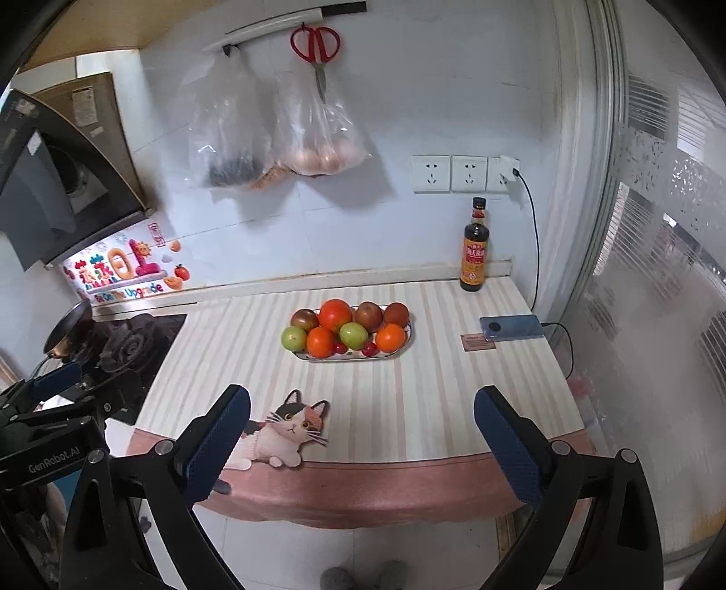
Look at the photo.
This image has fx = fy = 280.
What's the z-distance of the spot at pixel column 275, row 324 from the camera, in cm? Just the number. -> 69.5
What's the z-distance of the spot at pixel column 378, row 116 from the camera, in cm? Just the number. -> 47.9
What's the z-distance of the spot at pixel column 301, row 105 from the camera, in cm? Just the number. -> 39.5
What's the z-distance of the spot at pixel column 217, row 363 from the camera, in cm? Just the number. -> 61.3
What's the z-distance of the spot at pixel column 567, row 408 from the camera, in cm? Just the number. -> 41.9
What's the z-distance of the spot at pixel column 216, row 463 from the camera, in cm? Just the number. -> 7.7
